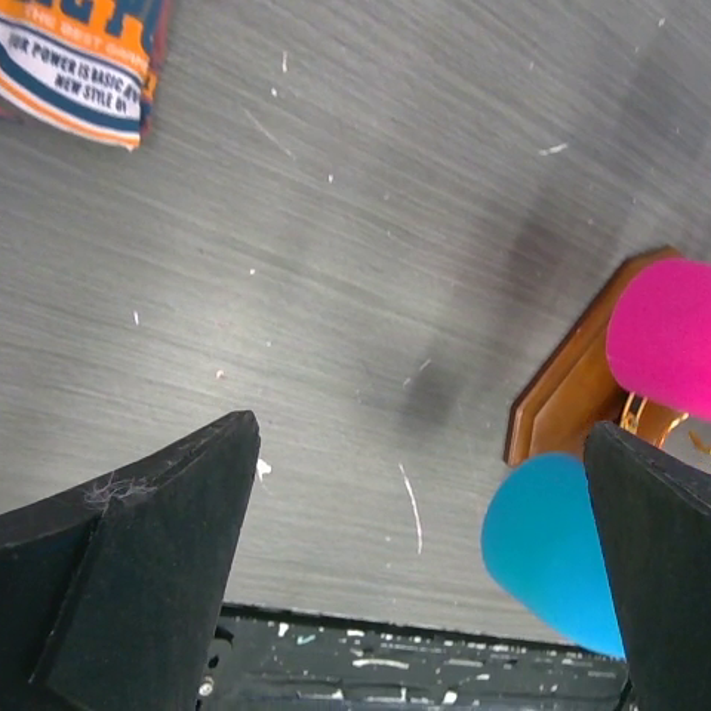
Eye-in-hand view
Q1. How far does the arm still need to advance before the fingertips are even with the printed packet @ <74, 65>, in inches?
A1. 7.7

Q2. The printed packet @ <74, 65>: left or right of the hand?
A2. left

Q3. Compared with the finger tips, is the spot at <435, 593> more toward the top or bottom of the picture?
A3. bottom

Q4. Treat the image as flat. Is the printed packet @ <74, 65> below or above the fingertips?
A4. above

